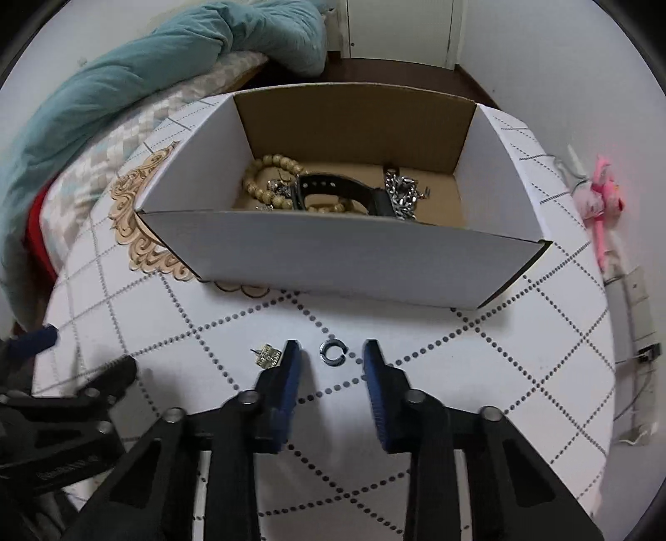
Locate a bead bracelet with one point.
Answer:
(271, 167)

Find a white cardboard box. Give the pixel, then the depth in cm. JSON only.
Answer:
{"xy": [333, 262], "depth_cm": 11.0}

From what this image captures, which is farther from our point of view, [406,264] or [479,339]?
[479,339]

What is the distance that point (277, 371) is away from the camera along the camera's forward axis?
9.6cm

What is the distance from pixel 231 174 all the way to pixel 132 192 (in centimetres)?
15.9

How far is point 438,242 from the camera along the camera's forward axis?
8.5 centimetres

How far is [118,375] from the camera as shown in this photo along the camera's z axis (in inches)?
3.90

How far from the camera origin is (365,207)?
15.5 cm

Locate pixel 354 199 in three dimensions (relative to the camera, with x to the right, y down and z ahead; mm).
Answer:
(15, -53, 158)

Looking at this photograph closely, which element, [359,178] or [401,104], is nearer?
[401,104]

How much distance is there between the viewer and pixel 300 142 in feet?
0.588

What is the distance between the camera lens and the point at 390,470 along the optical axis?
0.333ft

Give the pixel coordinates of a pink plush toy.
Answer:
(604,196)

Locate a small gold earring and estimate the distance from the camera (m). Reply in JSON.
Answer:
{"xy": [267, 356], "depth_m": 0.131}

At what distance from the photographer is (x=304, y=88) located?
5.38 inches

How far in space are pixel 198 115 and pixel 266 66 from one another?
0.767 m

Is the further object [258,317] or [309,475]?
[258,317]

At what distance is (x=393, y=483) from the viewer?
98 millimetres

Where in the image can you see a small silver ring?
(332, 353)

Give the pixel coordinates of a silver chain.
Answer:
[402,194]

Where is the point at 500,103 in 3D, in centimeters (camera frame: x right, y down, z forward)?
(93.3, -99.1, 92.1)

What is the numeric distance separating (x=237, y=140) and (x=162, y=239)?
0.101 metres

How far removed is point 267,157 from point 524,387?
0.817 feet
